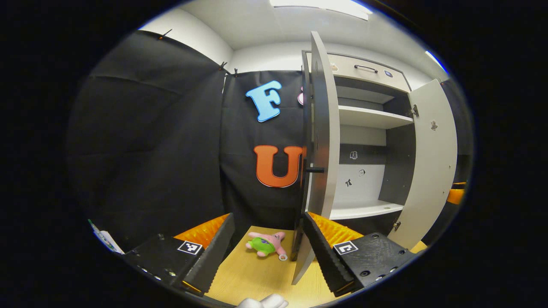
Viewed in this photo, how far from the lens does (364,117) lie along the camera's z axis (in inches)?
16.39

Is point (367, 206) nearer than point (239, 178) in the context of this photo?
Yes

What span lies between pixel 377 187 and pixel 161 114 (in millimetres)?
1176

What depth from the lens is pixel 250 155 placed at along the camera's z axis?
855 mm

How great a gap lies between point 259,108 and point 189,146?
52.1 centimetres

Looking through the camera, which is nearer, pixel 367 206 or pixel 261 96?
pixel 367 206

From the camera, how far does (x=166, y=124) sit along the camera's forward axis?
0.468 meters

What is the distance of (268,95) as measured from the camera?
0.845 m

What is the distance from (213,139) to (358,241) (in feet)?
2.771

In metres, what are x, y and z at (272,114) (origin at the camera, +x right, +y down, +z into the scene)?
(-0.007, -0.302, 0.837)

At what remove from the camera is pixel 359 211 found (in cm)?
41.2

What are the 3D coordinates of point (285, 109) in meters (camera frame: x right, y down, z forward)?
(0.075, -0.332, 0.823)

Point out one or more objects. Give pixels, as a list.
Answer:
- wooden floor (257, 278)

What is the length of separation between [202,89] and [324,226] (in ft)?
2.854

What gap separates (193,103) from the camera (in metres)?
0.593

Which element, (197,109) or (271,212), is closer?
(197,109)

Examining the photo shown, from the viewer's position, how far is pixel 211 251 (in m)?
0.064

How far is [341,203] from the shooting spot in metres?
0.597
